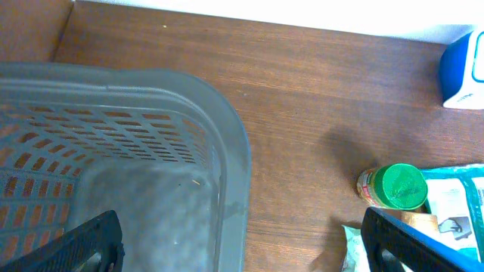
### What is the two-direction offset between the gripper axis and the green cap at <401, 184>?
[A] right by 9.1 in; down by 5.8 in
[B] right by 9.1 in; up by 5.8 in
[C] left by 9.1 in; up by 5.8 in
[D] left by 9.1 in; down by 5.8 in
A

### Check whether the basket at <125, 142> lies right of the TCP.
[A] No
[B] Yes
A

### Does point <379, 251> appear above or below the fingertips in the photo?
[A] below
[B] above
A

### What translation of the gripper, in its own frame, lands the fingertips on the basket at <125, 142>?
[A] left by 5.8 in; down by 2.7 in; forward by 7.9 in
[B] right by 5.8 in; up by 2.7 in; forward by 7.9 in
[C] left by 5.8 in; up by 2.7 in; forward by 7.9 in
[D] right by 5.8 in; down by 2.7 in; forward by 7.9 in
A

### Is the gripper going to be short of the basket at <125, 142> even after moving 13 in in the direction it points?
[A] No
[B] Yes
A

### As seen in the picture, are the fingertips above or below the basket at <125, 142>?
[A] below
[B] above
A

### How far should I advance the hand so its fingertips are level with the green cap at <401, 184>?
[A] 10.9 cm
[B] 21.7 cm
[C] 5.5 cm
B

